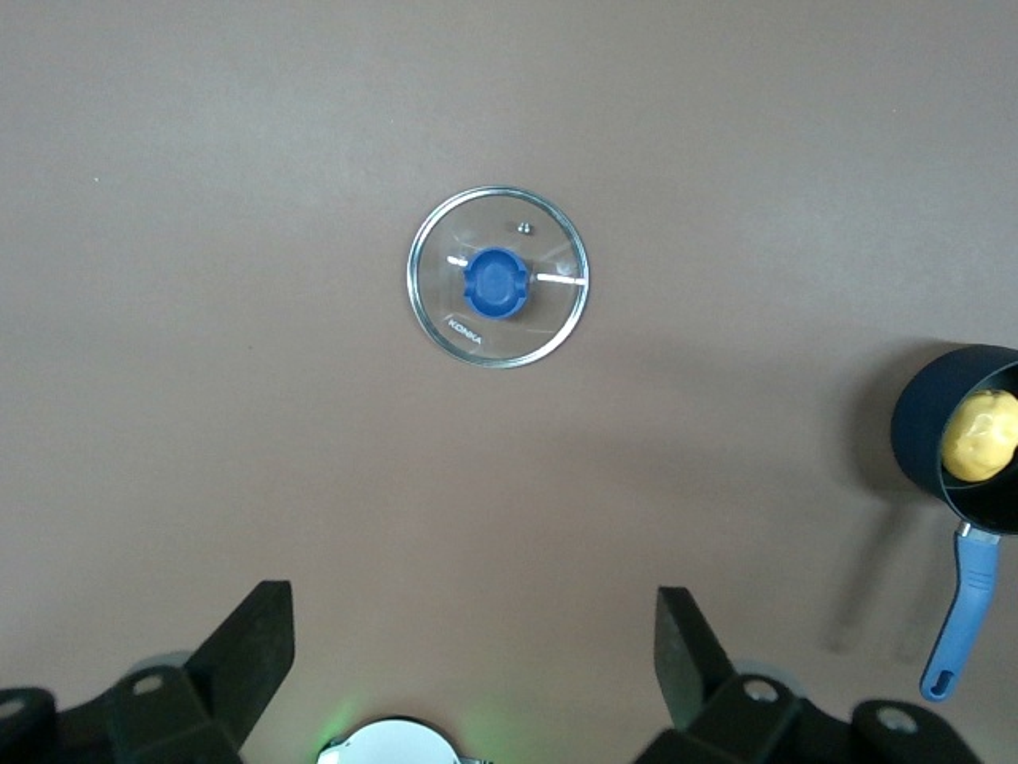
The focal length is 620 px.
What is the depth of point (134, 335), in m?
0.610
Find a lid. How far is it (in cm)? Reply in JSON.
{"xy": [497, 269], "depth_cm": 53.1}
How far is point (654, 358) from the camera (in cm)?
60.7
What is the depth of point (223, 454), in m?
0.636
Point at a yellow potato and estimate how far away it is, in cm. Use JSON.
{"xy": [980, 438], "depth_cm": 56.8}
